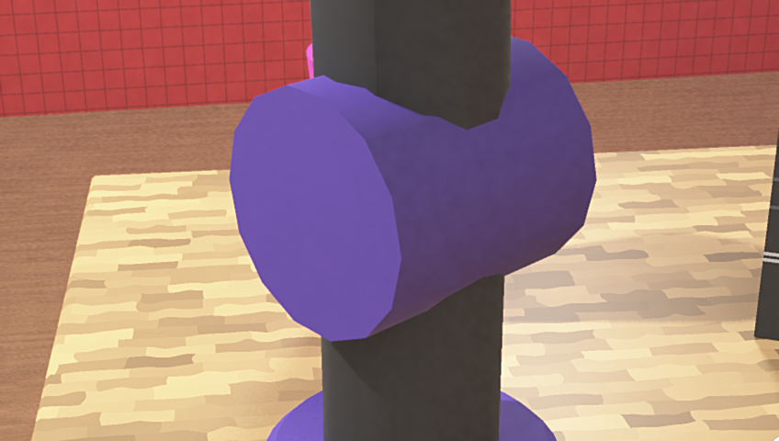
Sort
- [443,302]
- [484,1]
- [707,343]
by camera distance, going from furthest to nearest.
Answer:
[707,343]
[443,302]
[484,1]

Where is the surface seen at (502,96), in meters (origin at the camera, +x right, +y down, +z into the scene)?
(0.030, -0.033, 0.357)

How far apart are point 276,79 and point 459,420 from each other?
331.6 cm

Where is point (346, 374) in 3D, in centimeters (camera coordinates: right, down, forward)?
(-1.2, 4.4, 38.1)

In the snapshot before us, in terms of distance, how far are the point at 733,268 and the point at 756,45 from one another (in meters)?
3.428

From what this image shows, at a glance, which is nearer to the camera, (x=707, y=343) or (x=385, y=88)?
(x=385, y=88)

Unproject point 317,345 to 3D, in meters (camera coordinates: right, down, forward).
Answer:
(-0.029, 0.051, 0.540)

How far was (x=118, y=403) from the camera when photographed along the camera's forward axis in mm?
500

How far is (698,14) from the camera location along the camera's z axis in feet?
12.459

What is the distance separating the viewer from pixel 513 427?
0.419 m

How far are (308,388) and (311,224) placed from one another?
16.8 cm

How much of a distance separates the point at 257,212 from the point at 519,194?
7.3 centimetres

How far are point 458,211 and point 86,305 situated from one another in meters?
0.277

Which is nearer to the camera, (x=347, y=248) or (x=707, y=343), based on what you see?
(x=347, y=248)

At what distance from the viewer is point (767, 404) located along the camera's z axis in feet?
1.632

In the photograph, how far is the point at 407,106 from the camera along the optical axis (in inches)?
13.45

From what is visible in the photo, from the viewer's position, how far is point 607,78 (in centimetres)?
382.6

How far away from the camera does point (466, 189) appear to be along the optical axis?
34.3cm

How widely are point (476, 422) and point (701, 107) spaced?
11.010 ft

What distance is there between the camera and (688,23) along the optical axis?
3.803 metres

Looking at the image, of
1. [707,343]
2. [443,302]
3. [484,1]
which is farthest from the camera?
[707,343]

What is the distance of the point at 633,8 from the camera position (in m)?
3.756

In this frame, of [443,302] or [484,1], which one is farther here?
[443,302]
